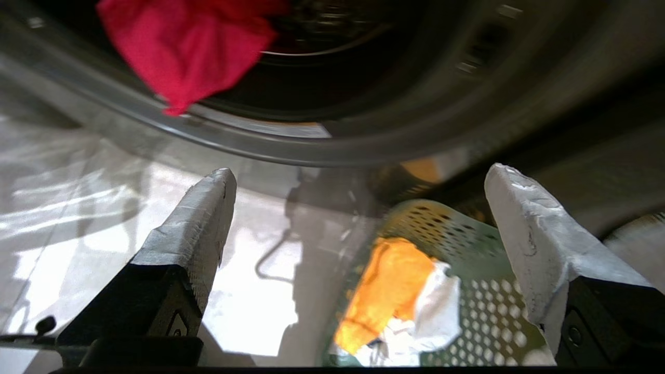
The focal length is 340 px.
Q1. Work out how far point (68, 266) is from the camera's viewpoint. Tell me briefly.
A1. 712 millimeters from the camera.

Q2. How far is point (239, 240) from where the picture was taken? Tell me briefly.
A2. Somewhere near 769 millimeters.

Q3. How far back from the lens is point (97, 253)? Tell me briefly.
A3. Close to 725 millimeters.

